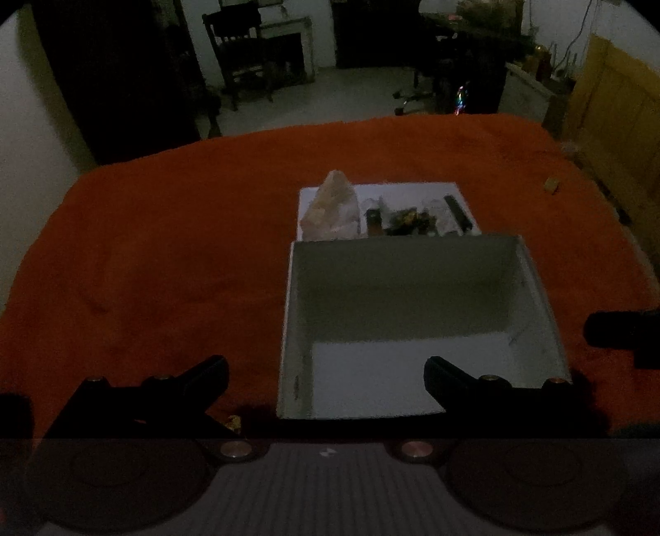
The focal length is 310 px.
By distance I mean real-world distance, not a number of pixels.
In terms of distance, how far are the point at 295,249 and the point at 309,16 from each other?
3.181 m

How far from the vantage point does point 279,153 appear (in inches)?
30.90

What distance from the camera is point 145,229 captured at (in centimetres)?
62.7

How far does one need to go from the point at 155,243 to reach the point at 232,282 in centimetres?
22.8

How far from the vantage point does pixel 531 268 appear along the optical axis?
0.364 meters

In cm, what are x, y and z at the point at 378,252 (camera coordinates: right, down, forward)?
(6.7, -3.6, 41.0)

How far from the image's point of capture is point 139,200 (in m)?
0.683

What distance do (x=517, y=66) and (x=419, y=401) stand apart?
1.412 m

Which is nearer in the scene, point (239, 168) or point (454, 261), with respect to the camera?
point (454, 261)

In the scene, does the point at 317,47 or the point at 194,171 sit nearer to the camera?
the point at 194,171

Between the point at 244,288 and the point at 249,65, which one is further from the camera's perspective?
the point at 249,65

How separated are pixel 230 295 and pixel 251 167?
1.297ft

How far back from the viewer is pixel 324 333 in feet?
1.520

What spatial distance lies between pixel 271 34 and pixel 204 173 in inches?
102.17

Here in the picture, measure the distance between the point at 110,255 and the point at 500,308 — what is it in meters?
0.815

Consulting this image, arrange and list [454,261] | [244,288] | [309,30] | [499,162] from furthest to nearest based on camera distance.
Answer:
[309,30] > [499,162] > [244,288] > [454,261]

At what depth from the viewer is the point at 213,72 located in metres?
2.408

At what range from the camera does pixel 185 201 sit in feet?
2.236

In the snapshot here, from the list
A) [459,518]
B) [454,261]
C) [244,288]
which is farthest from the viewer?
[244,288]

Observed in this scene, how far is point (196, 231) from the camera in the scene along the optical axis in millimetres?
618

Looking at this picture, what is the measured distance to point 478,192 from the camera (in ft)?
2.088

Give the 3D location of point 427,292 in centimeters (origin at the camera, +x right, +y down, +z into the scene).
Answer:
(16.2, 2.3, 48.4)

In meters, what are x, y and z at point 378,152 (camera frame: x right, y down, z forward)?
(0.131, -0.330, 0.750)
